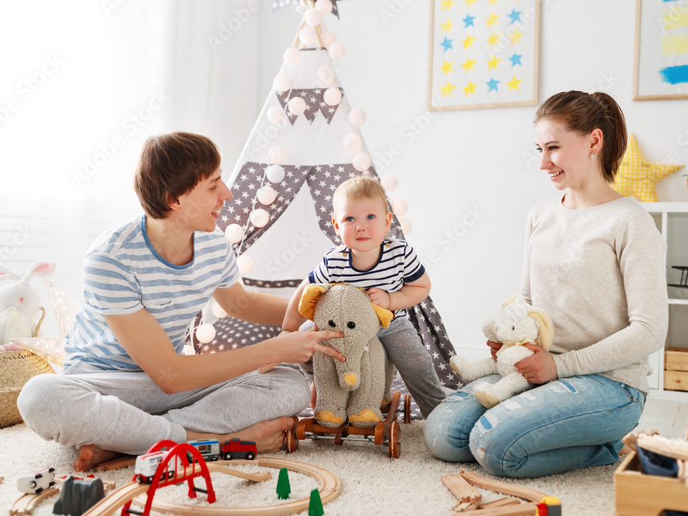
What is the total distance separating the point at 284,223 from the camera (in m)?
2.35

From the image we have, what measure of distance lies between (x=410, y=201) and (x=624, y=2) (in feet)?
4.46

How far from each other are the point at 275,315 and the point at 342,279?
0.31 metres

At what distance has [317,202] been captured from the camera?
2308 millimetres

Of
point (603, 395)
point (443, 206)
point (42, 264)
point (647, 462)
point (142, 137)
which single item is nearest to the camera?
point (647, 462)

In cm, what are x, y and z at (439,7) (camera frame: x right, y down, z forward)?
(49, -129, 313)

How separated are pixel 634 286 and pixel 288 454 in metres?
0.94

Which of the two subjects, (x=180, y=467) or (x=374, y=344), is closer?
(x=180, y=467)

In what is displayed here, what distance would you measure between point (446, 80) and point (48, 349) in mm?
2259

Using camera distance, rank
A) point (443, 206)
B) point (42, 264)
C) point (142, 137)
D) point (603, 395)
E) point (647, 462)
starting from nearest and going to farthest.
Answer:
point (647, 462)
point (603, 395)
point (42, 264)
point (142, 137)
point (443, 206)

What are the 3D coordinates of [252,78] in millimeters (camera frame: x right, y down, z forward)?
(-527, -1039, 3513)

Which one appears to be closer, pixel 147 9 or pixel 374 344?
pixel 374 344

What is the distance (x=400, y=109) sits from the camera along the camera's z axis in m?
3.26

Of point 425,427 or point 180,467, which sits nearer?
point 180,467

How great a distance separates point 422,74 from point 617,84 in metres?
0.95

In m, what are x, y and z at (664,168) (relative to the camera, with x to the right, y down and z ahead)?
(1.45, -0.41, 2.76)

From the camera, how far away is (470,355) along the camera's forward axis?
10.1 feet

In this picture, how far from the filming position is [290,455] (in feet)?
5.12

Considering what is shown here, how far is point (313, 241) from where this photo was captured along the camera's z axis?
236 centimetres

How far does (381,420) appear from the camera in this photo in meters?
1.59

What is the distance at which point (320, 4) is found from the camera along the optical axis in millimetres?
2215

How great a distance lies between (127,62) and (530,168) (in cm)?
193

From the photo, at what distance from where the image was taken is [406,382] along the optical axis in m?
1.85
